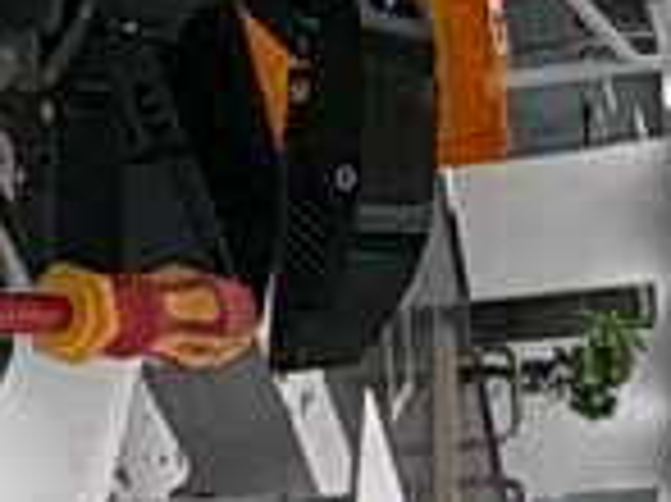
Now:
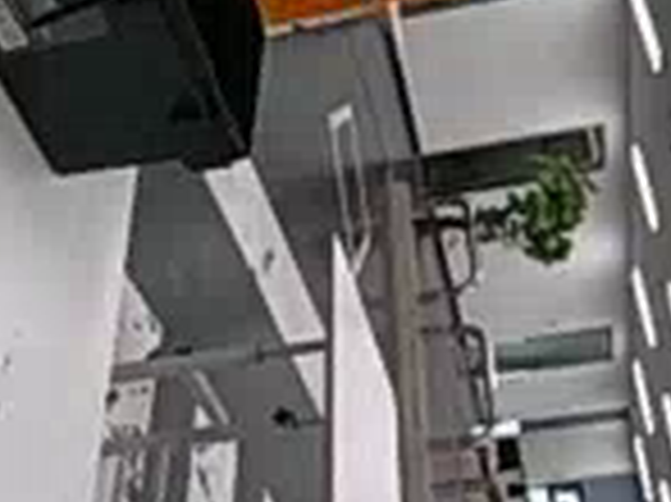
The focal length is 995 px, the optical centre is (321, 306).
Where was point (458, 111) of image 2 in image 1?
[507, 262]
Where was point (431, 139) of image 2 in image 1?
[479, 286]
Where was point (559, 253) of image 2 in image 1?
[604, 409]
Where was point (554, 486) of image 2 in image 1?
out of view
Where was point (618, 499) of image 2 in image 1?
out of view
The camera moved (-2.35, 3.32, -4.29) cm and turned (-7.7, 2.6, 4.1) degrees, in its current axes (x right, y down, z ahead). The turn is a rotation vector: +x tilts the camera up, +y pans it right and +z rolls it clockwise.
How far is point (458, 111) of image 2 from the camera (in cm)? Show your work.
In image 1: (507, 262)
Lens distortion: small
Corrected for the turn = (507, 262) rotated by (7.7, -2.6, -4.1) degrees = (455, 116)
Shift in y = 116 - 111 = 5 px, too small to triangulate
Estimated depth: about 985.6 cm
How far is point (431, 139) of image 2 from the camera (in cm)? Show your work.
In image 1: (479, 286)
Lens distortion: small
Corrected for the turn = (479, 286) rotated by (7.7, -2.6, -4.1) degrees = (428, 142)
Shift in x = 428 - 431 = -3 px, too small to triangulate
Estimated depth: about 1006.7 cm
